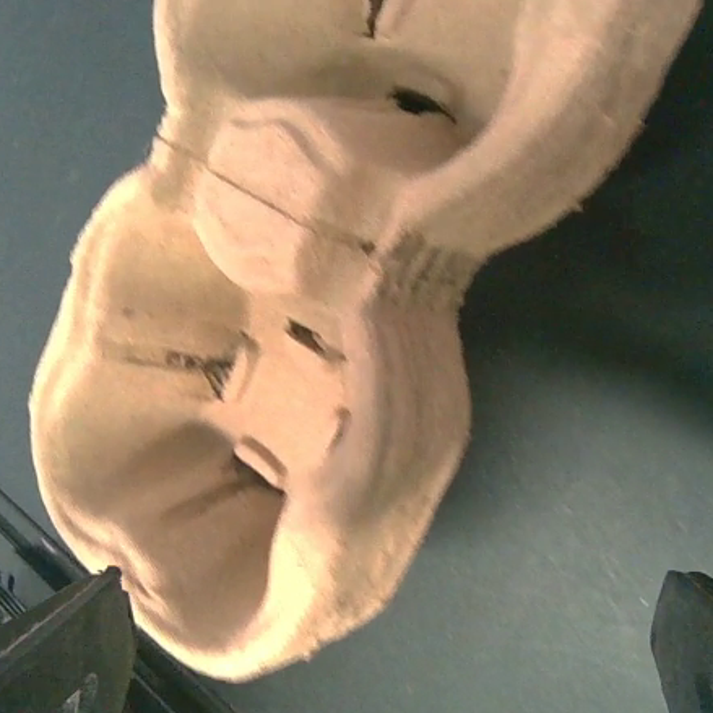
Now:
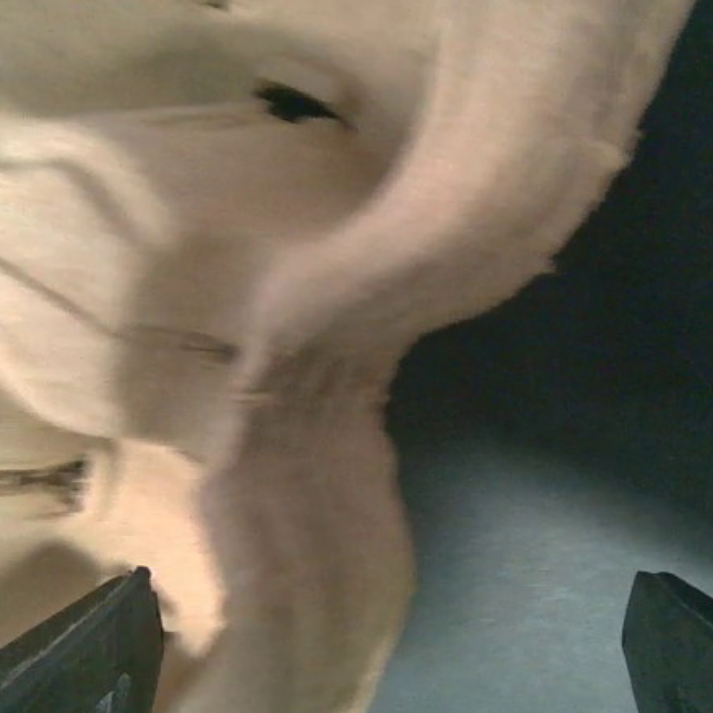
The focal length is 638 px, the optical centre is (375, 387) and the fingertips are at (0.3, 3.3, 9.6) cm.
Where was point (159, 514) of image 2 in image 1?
[281, 397]
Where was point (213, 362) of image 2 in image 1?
[357, 254]
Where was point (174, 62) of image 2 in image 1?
[334, 71]
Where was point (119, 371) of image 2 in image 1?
[303, 248]
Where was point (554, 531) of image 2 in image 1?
[575, 432]
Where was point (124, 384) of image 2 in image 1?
[305, 256]
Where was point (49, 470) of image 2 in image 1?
[207, 359]
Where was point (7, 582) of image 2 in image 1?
[161, 444]
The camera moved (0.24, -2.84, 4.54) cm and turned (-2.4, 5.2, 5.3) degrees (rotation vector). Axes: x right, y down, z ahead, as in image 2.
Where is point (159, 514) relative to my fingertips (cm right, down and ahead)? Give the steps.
Same point in image 1: (281, 397)
Lens distortion: small
Corrected for the turn = (281, 397) rotated by (2.4, -5.2, -5.3) degrees = (221, 382)
Parallax in y = 382 - 514 = -132 px
Pixels from centre = 382 - 387 = -5 px
Depth = (focal length * move down - pixels from centre * move ahead) / parallax = (638 * (-2.84) - (-5) * 4.54) / (-132) = (-1811.92 - (-22.7)) / (-132) = -1789.22 / (-132) = 13.6 cm
Right of the camera = (x - centre x) * depth / focal length = (159 - 375) * 13.6 / 638 = -4.6 cm
Down from the camera = (y - centre y) * depth / focal length = (514 - 387) * 13.6 / 638 = 2.7 cm
From the fingertips = (right, down, depth) - fingertips = (-4.6, 2.7, 13.6) - (0.3, 3.3, 9.6) = (-4.9, -0.6, 4.0) cm
Between the fingers? no
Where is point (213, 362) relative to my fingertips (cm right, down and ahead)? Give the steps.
Same point in image 1: (357, 254)
Lens distortion: small
Corrected for the turn = (357, 254) rotated by (2.4, -5.2, -5.3) degrees = (285, 230)
Parallax in y = 230 - 362 = -132 px
Pixels from centre = 230 - 387 = -157 px
Depth = (focal length * move down - pixels from centre * move ahead) / parallax = (638 * (-2.84) - (-157) * 4.54) / (-132) = (-1811.92 - (-712.78)) / (-132) = -1099.14 / (-132) = 8.3 cm
Right of the camera = (x - centre x) * depth / focal length = (213 - 375) * 8.3 / 638 = -2.1 cm
Down from the camera = (y - centre y) * depth / focal length = (362 - 387) * 8.3 / 638 = -0.3 cm
From the fingertips = (right, down, depth) - fingertips = (-2.1, -0.3, 8.3) - (0.3, 3.3, 9.6) = (-2.4, -3.6, -1.3) cm
Between the fingers? no
